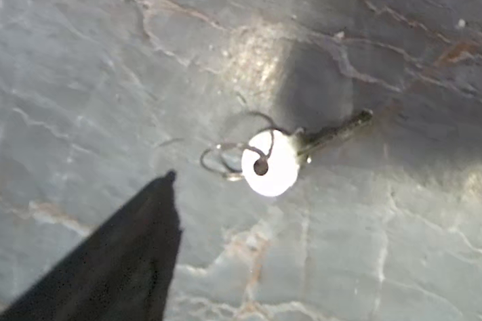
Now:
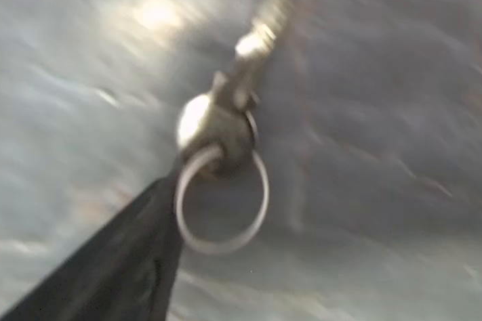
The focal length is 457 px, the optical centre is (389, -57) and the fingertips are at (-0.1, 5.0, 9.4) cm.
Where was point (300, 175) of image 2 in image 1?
[384, 237]
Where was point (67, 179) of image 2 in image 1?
[223, 223]
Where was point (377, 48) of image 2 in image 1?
[444, 143]
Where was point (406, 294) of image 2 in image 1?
out of view
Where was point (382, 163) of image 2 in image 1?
[447, 234]
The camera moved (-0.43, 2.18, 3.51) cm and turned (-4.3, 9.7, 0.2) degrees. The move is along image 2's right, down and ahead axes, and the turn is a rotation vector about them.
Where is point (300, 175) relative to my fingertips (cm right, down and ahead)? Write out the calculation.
Same point in image 1: (384, 237)
Lens distortion: small, but non-square pixels can throw off triangulation
Depth by eye ≈ 9.9 cm
Right of the camera ≈ -1.9 cm
Down from the camera ≈ 4.7 cm
Offset = (right, down, depth) - fingertips = (-1.9, 4.7, 9.9) - (-0.1, 5.0, 9.4) = (-1.8, -0.3, 0.5) cm
Between the fingers? maybe
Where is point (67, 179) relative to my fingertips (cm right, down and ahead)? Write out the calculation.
Same point in image 1: (223, 223)
Lens distortion: small
With the camera's turn undone = (223, 223) rotated by (4.3, -9.7, -0.2) degrees = (140, 198)
Shift in x = 140 - 67 = 73 px
Pixels from centre = 140 - 389 = -249 px
Depth = (focal length · move right - pixels from centre · move ahead) / shift = (457 · (-0.43) - (-249) · 3.51) / 73 = (-196.51 - (-873.99)) / 73 = 677.48 / 73 = 9.3 cm
Right of the camera ≈ -6.5 cm
Down from the camera ≈ 4.5 cm
Offset = (right, down, depth) - fingertips = (-6.5, 4.5, 9.3) - (-0.1, 5.0, 9.4) = (-6.4, -0.5, -0.1) cm
Between the fingers? no
